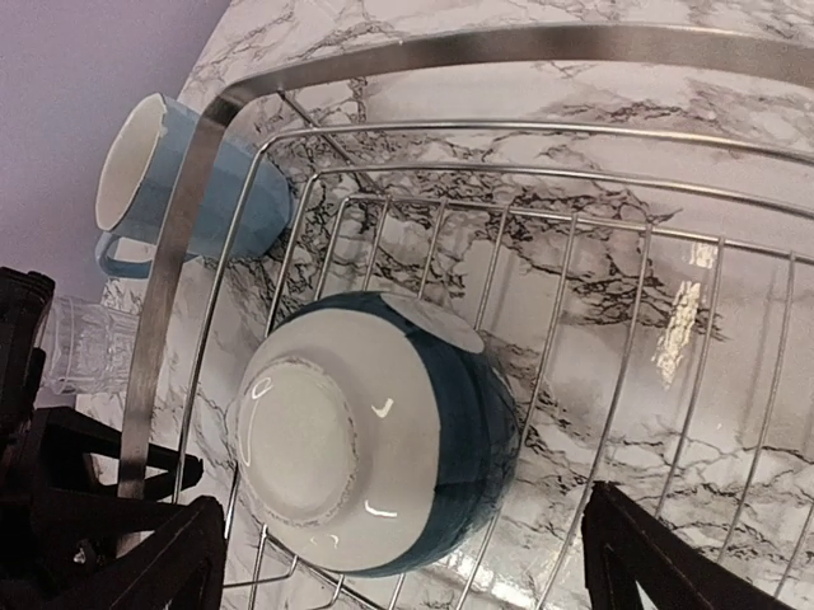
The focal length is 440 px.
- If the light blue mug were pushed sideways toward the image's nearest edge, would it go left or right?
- left
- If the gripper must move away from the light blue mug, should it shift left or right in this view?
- right
